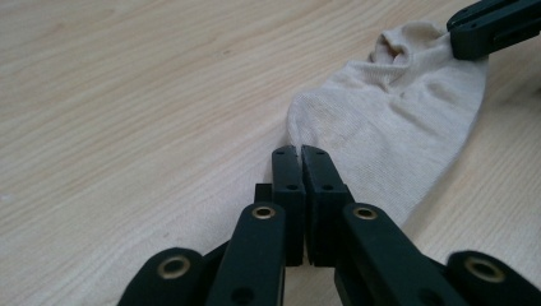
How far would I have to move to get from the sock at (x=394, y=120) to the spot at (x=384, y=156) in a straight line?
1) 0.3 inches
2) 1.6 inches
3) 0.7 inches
2
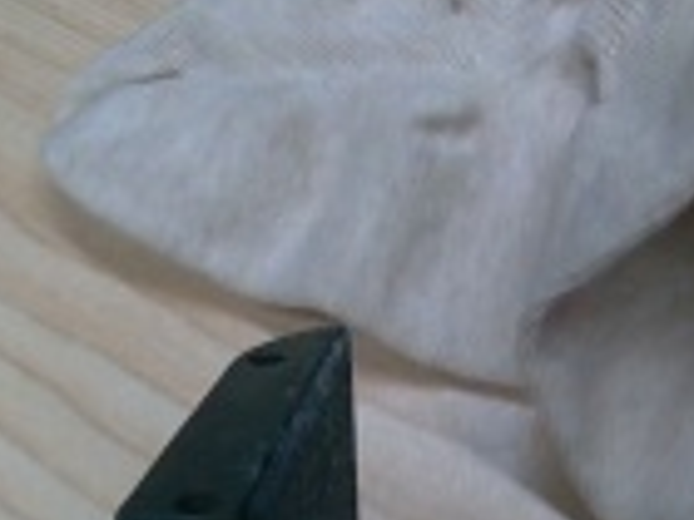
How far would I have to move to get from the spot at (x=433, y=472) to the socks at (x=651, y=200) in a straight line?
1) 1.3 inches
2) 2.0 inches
2
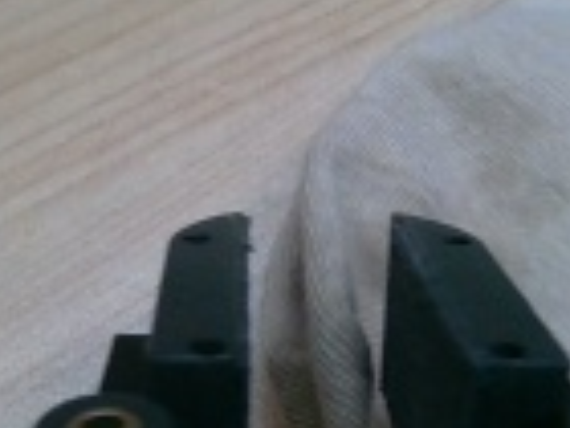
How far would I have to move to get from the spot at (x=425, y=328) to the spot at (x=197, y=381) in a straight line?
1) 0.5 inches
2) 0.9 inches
2
